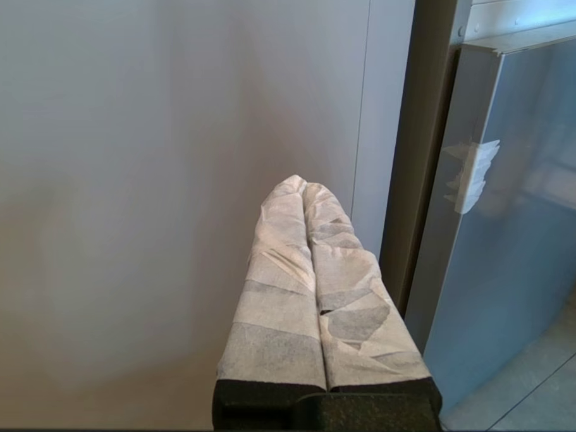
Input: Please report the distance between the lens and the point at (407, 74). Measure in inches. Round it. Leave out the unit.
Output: 20
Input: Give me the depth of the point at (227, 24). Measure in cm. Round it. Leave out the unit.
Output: 33
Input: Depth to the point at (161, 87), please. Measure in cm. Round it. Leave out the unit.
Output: 32
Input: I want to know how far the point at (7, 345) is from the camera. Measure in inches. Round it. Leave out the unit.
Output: 14
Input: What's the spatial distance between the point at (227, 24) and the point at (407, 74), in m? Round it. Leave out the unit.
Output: 0.27
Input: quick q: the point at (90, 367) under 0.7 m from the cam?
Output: yep
